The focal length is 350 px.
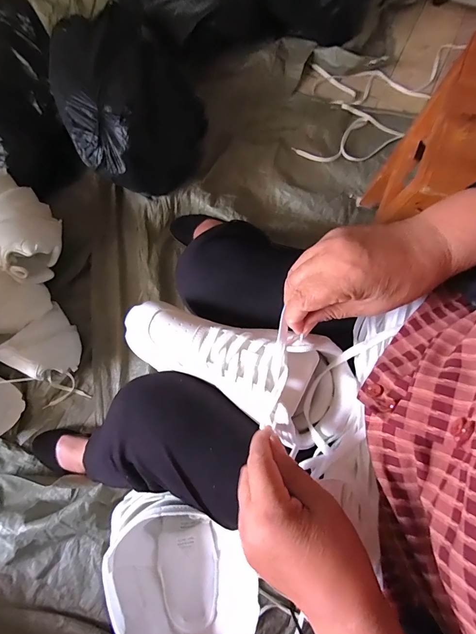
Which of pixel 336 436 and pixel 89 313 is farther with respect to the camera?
pixel 89 313

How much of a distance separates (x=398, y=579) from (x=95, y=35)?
1.07 metres

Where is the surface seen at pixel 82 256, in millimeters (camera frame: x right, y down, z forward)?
(-376, -143, 822)

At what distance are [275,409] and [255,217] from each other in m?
0.64

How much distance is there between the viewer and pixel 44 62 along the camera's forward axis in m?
0.81

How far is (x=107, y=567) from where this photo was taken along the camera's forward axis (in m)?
0.40

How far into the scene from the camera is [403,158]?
0.68 metres

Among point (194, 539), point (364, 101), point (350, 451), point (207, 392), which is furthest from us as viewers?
point (364, 101)

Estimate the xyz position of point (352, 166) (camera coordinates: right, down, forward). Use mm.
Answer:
(296, -392, 965)

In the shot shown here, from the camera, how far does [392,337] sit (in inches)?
13.34

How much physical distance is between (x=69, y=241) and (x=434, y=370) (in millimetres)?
786

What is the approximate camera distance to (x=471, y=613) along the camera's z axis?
0.605 ft

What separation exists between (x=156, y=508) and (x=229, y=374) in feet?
0.76

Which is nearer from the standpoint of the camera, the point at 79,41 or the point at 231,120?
the point at 79,41

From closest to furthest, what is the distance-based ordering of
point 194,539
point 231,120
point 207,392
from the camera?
point 207,392 < point 194,539 < point 231,120

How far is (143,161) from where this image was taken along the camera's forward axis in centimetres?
81.2

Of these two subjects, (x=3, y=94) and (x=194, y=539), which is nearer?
(x=194, y=539)

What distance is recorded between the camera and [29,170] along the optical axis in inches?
32.15

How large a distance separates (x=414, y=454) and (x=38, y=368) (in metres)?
0.69

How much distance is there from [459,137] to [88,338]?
0.77m

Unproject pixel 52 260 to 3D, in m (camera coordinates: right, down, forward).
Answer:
(-0.418, -0.124, 0.762)

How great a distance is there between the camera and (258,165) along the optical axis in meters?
0.94

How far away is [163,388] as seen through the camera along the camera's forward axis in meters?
0.35
